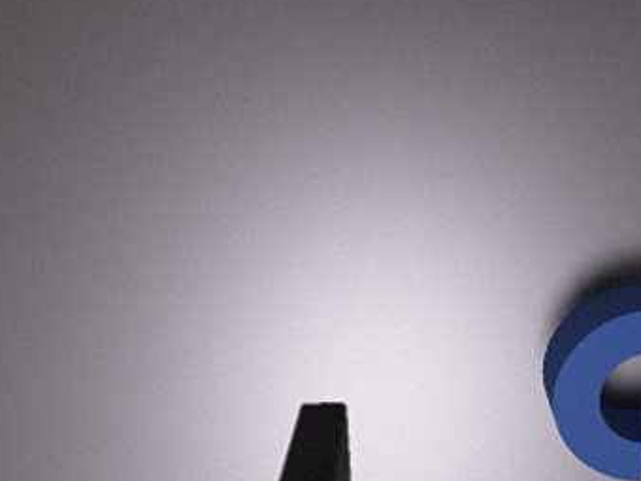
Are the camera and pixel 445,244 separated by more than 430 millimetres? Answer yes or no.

no

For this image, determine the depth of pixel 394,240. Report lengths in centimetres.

about 22.5 centimetres

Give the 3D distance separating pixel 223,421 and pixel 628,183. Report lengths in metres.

about 0.159 metres

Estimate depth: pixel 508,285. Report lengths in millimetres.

about 225 millimetres

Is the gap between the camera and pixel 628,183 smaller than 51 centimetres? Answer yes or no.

yes

